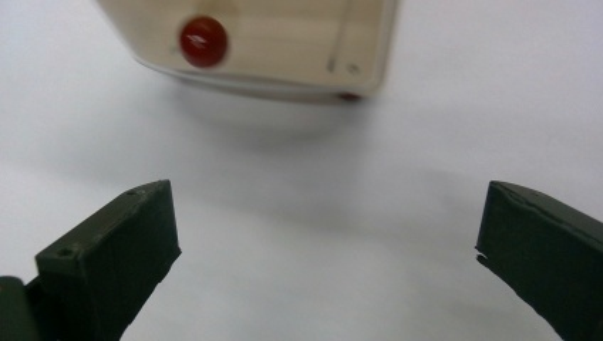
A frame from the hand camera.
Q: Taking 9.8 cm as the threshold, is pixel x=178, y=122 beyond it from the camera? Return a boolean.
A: true
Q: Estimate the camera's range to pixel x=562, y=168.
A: ~13.0 cm
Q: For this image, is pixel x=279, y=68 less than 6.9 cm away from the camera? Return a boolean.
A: false
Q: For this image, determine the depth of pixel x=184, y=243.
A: ~13.5 cm
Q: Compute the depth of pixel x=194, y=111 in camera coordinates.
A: ~16.8 cm
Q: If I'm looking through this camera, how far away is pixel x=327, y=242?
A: ~12.8 cm
